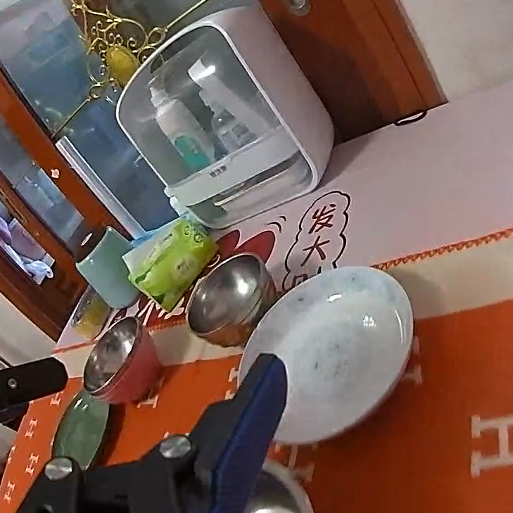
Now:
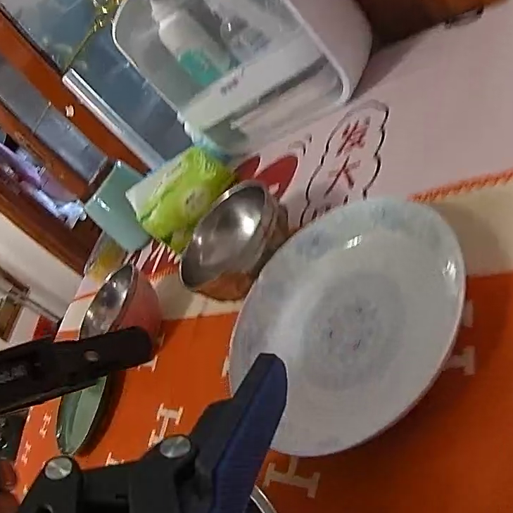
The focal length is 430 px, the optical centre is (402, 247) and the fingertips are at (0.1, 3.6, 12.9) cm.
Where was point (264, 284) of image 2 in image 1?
[262, 331]
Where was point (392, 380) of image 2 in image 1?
[362, 391]
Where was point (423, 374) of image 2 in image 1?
[385, 386]
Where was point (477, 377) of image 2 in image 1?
[424, 385]
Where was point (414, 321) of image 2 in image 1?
[377, 351]
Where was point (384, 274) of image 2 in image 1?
[354, 321]
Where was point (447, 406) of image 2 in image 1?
[404, 405]
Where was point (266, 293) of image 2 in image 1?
[264, 337]
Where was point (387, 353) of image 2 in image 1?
[358, 374]
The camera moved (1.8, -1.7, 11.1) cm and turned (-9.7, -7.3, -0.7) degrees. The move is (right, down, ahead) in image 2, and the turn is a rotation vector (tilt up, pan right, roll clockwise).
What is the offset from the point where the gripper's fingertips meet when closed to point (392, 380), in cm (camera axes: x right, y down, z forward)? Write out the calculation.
In image 1: (362, 391)
Lens distortion: small
Corrected for the turn = (362, 391) rotated by (9.7, 7.3, 0.7) degrees = (416, 313)
Disparity in y = 313 - 380 = -67 px
Pixels from centre = 313 - 247 = 66 px
Depth = (focal length * move down - pixels from centre * move ahead) / disparity = (430 * (-1.7) - 66 * 11.1) / (-67) = (-731 - 732.6) / (-67) = -1463.6 / (-67) = 21.8 cm
Right of the camera ~ -0.5 cm
Down from the camera ~ 7.0 cm
From the fingertips = (right, down, depth) - fingertips = (-0.5, 7.0, 21.8) - (0.1, 3.6, 12.9) = (-0.6, 3.4, 8.9) cm
Would closing now pinch that exact spot? no
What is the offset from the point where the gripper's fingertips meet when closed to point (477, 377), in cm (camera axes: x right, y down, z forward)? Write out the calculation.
In image 1: (424, 385)
Lens distortion: small
Corrected for the turn = (424, 385) rotated by (9.7, 7.3, 0.7) degrees = (477, 310)
Disparity in y = 310 - 377 = -67 px
Pixels from centre = 310 - 247 = 63 px
Depth = (focal length * move down - pixels from centre * move ahead) / disparity = (430 * (-1.7) - 63 * 11.1) / (-67) = (-731 - 699.3) / (-67) = -1430.3 / (-67) = 21.3 cm
Right of the camera ~ 3.9 cm
Down from the camera ~ 6.7 cm
From the fingertips = (right, down, depth) - fingertips = (3.9, 6.7, 21.3) - (0.1, 3.6, 12.9) = (3.8, 3.1, 8.4) cm
Would closing now pinch that exact spot? no
